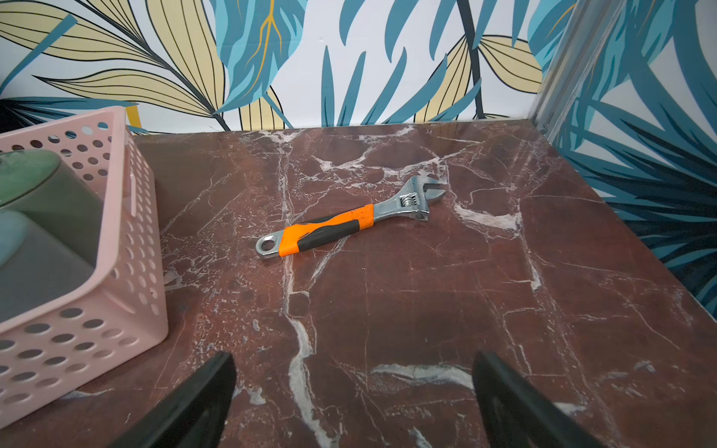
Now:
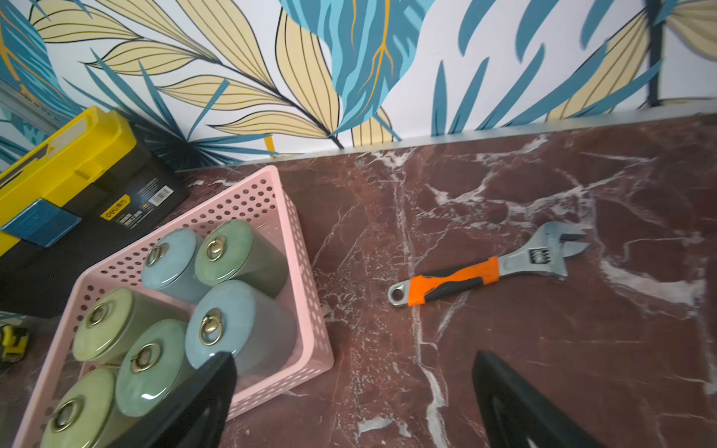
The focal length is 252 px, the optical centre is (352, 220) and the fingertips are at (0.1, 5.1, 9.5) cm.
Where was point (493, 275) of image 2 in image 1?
[368, 217]
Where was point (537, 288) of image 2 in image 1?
[407, 229]
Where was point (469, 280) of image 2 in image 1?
[345, 223]
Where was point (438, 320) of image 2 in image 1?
[312, 268]
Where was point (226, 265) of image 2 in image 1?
out of view
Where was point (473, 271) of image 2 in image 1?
[349, 215]
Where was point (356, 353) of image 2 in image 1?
[204, 319]
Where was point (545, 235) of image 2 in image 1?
[412, 184]
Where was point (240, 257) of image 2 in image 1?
[20, 185]
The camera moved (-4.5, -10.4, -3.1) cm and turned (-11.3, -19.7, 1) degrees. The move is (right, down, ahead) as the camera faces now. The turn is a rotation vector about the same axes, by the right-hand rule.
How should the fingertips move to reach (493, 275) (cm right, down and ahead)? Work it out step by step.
In image 1: (368, 217)
Lens distortion: small
Corrected for the turn = (368, 217) rotated by (11.3, 19.7, -1) degrees = (462, 162)
Parallax in y = 162 - 275 = -113 px
Pixels from centre = 162 - 220 = -58 px
Depth = (focal length · move down - pixels from centre · move ahead) / parallax = (252 · (-10.4) - (-58) · (-3.1)) / (-113) = (-2620.8 - 179.8) / (-113) = -2800.6 / (-113) = 24.8 cm
Right of the camera ≈ 13.9 cm
Down from the camera ≈ 5.0 cm
Offset = (right, down, depth) - fingertips = (13.9, 5.0, 24.8) - (0.1, 5.1, 9.5) = (13.8, -0.1, 15.3) cm
Between the fingers? no
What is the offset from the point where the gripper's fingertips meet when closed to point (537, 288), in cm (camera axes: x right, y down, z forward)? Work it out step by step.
In image 1: (407, 229)
Lens distortion: small
Corrected for the turn = (407, 229) rotated by (11.3, 19.7, -1) degrees = (511, 174)
Parallax in y = 174 - 288 = -114 px
Pixels from centre = 174 - 220 = -46 px
Depth = (focal length · move down - pixels from centre · move ahead) / parallax = (252 · (-10.4) - (-46) · (-3.1)) / (-114) = (-2620.8 - 142.6) / (-114) = -2763.4 / (-114) = 24.2 cm
Right of the camera ≈ 17.9 cm
Down from the camera ≈ 6.1 cm
Offset = (right, down, depth) - fingertips = (17.9, 6.1, 24.2) - (0.1, 5.1, 9.5) = (17.8, 1.0, 14.7) cm
Between the fingers? no
